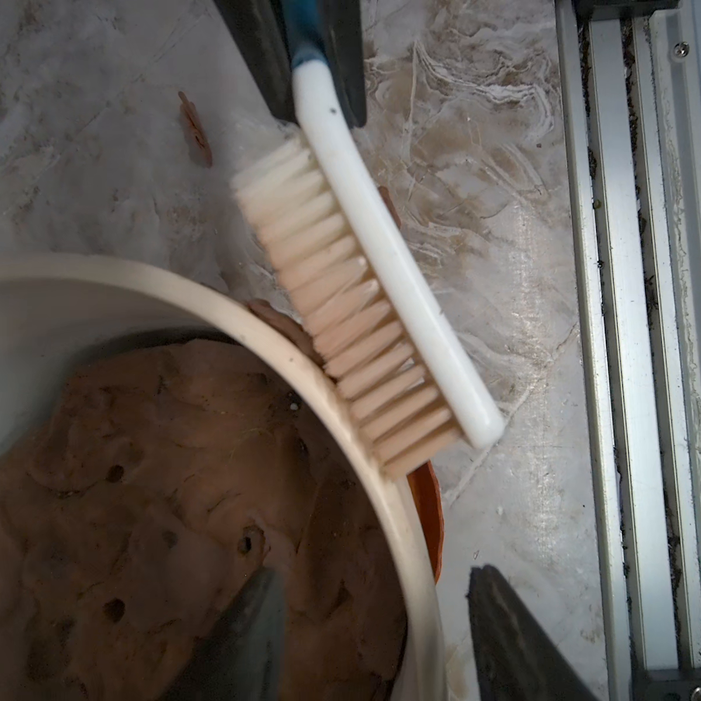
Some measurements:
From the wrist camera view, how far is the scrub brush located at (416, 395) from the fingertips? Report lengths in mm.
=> roughly 44 mm
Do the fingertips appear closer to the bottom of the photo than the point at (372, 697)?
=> no
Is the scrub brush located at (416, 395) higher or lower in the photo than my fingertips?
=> higher
